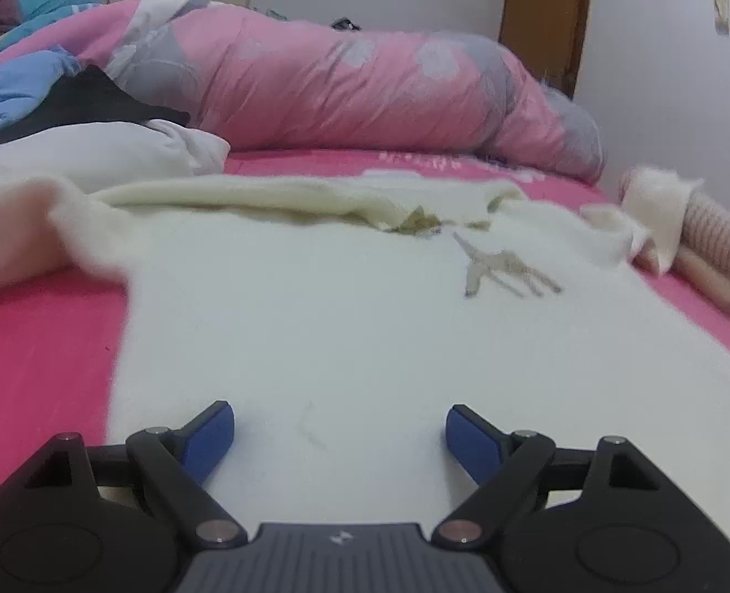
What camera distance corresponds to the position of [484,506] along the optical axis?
0.065 m

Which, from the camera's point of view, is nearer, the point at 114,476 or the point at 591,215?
the point at 114,476

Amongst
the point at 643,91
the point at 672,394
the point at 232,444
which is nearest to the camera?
the point at 232,444

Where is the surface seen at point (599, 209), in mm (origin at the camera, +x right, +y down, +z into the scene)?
(307, -115, 464)

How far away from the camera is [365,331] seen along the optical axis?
0.204 m

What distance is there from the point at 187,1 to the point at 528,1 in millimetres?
2305

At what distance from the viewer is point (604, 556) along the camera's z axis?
46mm

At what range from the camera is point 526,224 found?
42.2cm

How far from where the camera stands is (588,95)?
1.615 meters

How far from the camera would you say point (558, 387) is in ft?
0.622

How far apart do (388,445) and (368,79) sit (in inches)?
21.84

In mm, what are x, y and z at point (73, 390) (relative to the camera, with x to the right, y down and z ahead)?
(-126, 39, 141)

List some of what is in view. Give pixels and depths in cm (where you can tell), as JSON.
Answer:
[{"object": "black garment", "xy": [99, 98], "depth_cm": 31.7}, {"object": "ribbed pink cuff", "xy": [729, 239]}, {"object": "pink bed sheet", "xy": [6, 379], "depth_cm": 13.2}, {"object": "white fluffy sweater", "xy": [309, 313], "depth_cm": 21.1}, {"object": "small pale deer motif", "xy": [506, 261], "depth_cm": 32.4}]

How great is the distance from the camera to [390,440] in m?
0.143

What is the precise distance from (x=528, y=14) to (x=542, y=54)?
34.5cm

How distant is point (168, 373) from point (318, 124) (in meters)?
0.472

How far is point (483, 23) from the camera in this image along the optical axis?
85.59 inches
